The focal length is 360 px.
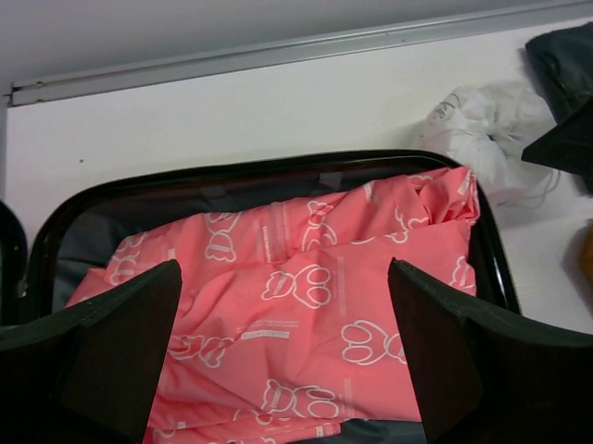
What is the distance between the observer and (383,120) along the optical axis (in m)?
0.481

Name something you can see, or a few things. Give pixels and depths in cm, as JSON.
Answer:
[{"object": "garment", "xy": [287, 352], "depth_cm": 31.6}]

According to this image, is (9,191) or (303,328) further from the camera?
(9,191)

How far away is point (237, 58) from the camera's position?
1.708 ft

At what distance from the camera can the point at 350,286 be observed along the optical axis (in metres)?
0.320

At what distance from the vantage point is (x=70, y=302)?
1.032 feet

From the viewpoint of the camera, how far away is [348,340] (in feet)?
1.035

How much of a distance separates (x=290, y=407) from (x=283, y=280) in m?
0.111

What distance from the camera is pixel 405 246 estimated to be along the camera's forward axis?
1.032ft

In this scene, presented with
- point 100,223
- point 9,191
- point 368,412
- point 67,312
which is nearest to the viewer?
point 67,312

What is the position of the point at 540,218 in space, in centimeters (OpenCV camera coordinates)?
(29.8, -0.5, 44.5)

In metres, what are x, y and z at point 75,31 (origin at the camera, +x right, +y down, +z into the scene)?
(-0.294, -0.250, 0.471)

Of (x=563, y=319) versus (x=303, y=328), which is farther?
(x=563, y=319)

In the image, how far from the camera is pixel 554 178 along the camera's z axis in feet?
1.194

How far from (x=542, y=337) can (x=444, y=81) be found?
50.7cm

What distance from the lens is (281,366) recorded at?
315 millimetres

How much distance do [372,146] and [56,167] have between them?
40.9cm

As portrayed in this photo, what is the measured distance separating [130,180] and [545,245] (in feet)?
1.545
